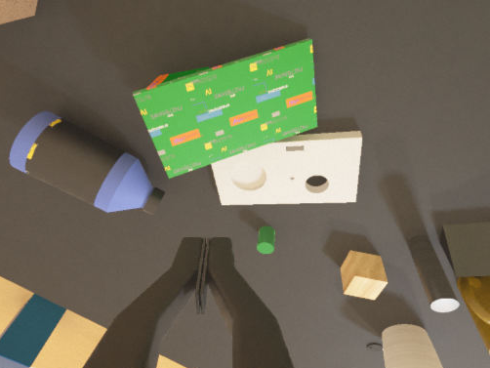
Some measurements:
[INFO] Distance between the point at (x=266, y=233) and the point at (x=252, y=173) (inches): 4
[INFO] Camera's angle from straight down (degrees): 38
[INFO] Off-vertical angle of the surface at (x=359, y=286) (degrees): 90
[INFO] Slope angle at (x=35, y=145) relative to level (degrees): 40
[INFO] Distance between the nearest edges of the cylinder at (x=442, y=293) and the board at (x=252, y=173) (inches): 4
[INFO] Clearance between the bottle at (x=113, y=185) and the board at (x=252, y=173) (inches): 2
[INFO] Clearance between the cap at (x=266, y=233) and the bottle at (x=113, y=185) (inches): 5
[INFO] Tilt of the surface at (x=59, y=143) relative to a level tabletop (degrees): 60
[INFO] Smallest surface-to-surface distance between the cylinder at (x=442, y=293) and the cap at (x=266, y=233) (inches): 6
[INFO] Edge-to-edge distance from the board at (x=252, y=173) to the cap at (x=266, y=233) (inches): 2
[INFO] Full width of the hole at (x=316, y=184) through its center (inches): 1
